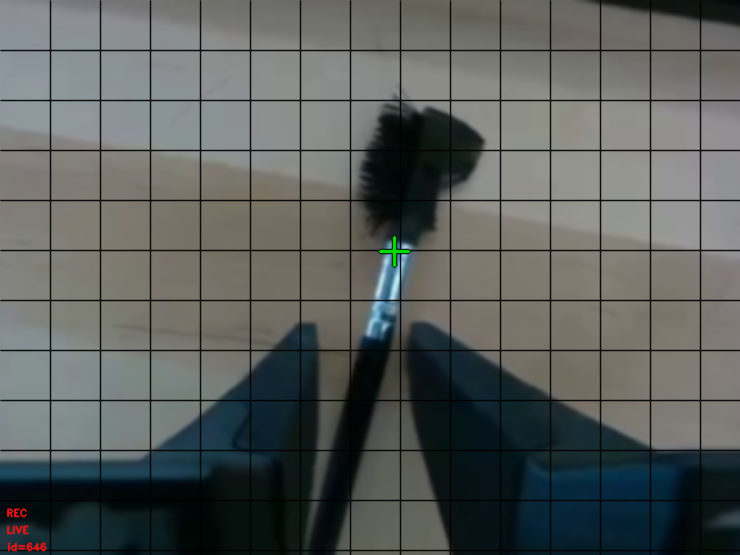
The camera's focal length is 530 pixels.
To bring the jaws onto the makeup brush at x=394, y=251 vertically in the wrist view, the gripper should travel 19 mm up.
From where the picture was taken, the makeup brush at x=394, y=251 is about 110 mm away.
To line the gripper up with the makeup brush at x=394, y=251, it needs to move 4 mm to the right.
